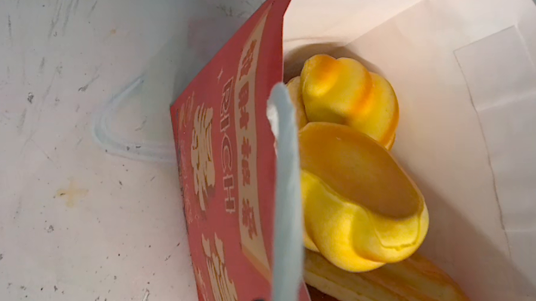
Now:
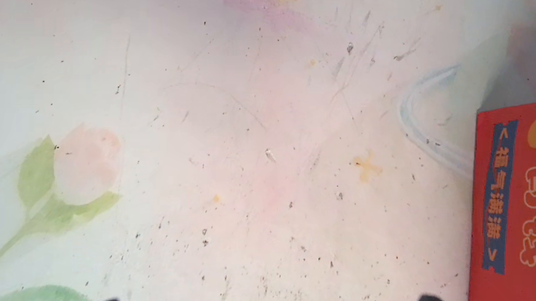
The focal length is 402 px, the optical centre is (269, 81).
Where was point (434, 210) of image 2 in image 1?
[146, 201]
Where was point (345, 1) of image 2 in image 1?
[16, 57]
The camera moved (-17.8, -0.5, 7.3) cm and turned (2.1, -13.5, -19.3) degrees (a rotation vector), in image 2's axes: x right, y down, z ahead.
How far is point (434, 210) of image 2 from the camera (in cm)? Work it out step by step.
In image 1: (146, 201)
Lens distortion: small, but non-square pixels can throw off triangulation
Depth by eye ≈ 30.5 cm
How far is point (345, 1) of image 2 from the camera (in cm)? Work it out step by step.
In image 1: (16, 57)
Lens distortion: small
With the camera's turn undone = (16, 57) rotated by (-2.1, 13.5, 19.3) degrees = (149, 15)
Disparity in x = 149 - 345 = -196 px
Pixels from centre = 149 - 269 = -120 px
Depth = (focal length × move right - pixels from centre × move ahead) / disparity = (402 × (-17.8) - (-120) × 7.3) / (-196) = (-7155.6 - (-876)) / (-196) = -6279.6 / (-196) = 32.0 cm
